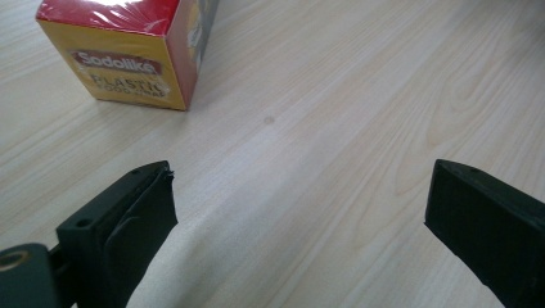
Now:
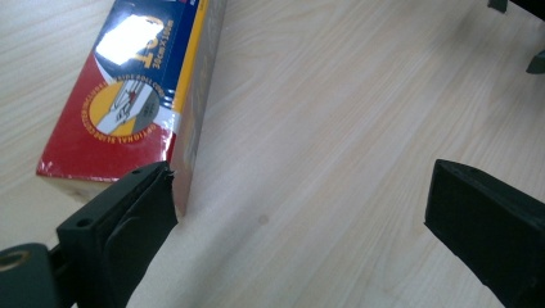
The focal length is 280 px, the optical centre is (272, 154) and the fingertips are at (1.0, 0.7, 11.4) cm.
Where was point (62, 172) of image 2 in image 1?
[62, 18]
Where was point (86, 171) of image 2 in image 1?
[86, 17]
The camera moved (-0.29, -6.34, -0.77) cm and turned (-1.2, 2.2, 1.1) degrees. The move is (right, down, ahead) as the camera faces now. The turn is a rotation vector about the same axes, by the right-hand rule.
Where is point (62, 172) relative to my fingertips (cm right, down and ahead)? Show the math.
Match in image 1: (62, 18)
Lens distortion: small
Corrected for the turn = (62, 18) rotated by (1.2, -2.2, -1.1) degrees = (40, 11)
Parallax in y = 11 − 172 = -161 px
Pixels from centre = 11 − 154 = -143 px
Depth = (focal length × move down − pixels from centre × move ahead) / parallax = (280 × (-6.34) − (-143) × (-0.77)) / (-161) = (-1775.2 − 110.11) / (-161) = -1885.31 / (-161) = 11.7 cm
Right of the camera = (x − centre x) × depth / focal length = (62 − 272) × 11.7 / 280 = -8.8 cm
Down from the camera = (y − centre y) × depth / focal length = (172 − 154) × 11.7 / 280 = 0.8 cm
Offset = (right, down, depth) − fingertips = (-8.8, 0.8, 11.7) − (1.0, 0.7, 11.4) = (-9.8, 0.1, 0.3) cm
Between the fingers? no
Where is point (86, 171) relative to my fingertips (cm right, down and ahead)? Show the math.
Match in image 1: (86, 17)
Lens distortion: small
Corrected for the turn = (86, 17) rotated by (1.2, -2.2, -1.1) degrees = (65, 10)
Parallax in y = 10 − 171 = -161 px
Pixels from centre = 10 − 154 = -144 px
Depth = (focal length × move down − pixels from centre × move ahead) / parallax = (280 × (-6.34) − (-144) × (-0.77)) / (-161) = (-1775.2 − 110.88) / (-161) = -1886.08 / (-161) = 11.7 cm
Right of the camera = (x − centre x) × depth / focal length = (86 − 272) × 11.7 / 280 = -7.8 cm
Down from the camera = (y − centre y) × depth / focal length = (171 − 154) × 11.7 / 280 = 0.7 cm
Offset = (right, down, depth) − fingertips = (-7.8, 0.7, 11.7) − (1.0, 0.7, 11.4) = (-8.8, 0.0, 0.3) cm
Between the fingers? no
